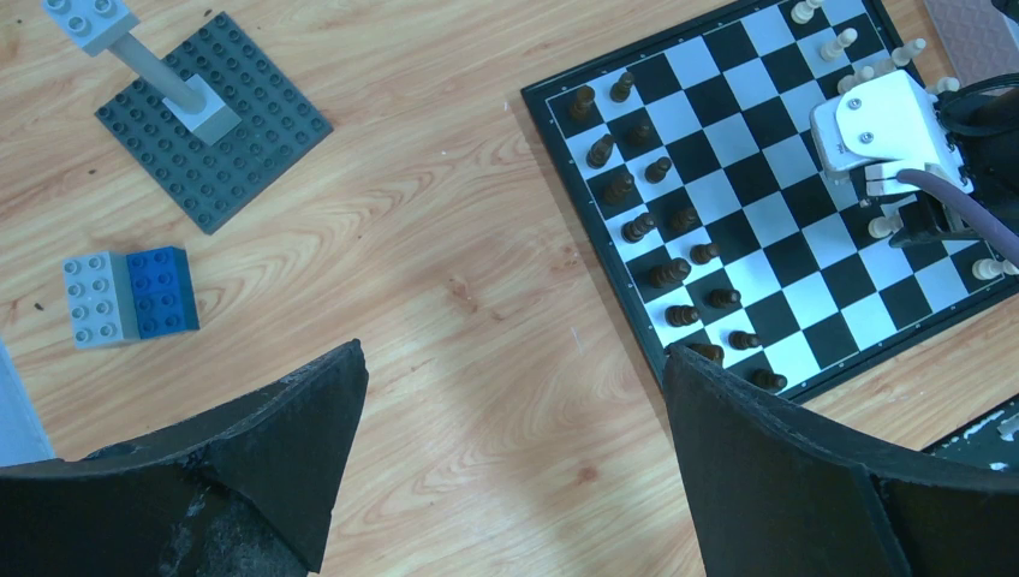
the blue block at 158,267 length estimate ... 6.2 centimeters
